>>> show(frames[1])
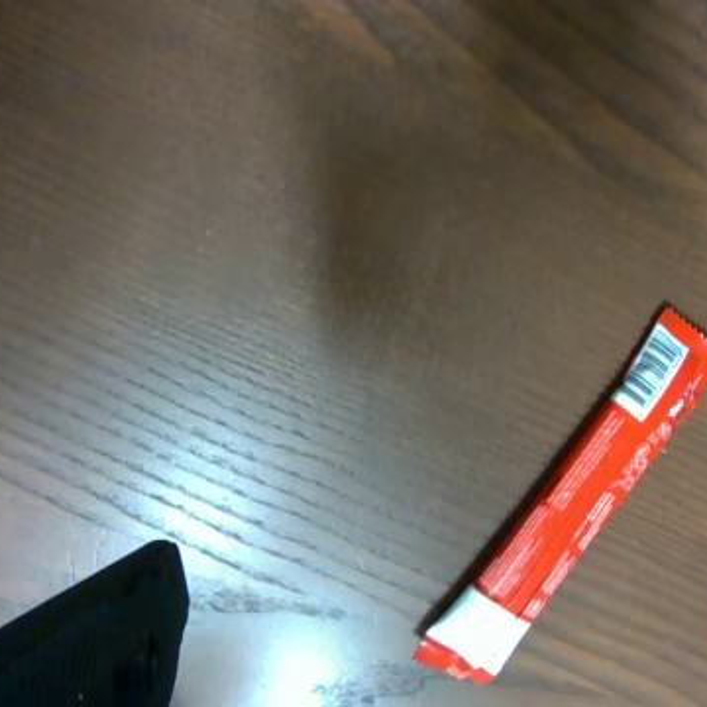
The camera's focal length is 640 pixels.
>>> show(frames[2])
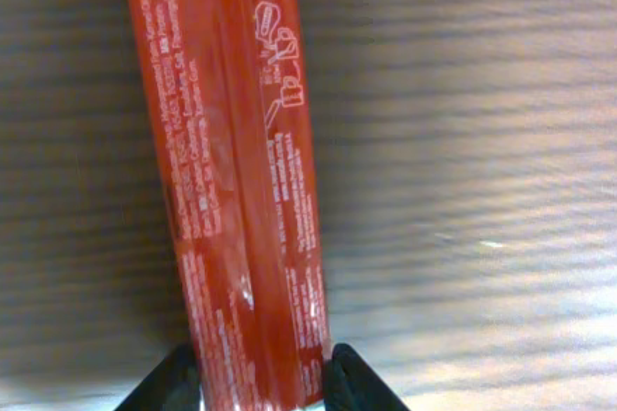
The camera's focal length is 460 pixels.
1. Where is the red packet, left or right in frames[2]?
Left
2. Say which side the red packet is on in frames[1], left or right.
Right
